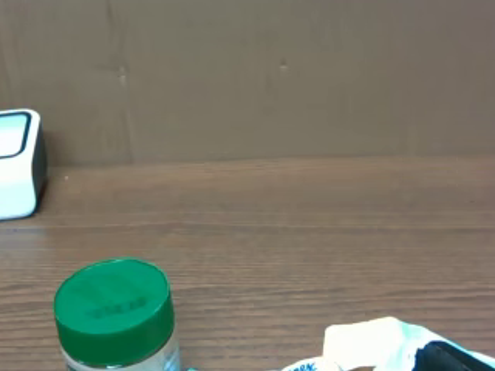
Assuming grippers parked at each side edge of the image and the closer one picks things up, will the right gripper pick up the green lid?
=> No.
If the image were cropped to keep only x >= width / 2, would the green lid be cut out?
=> Yes.
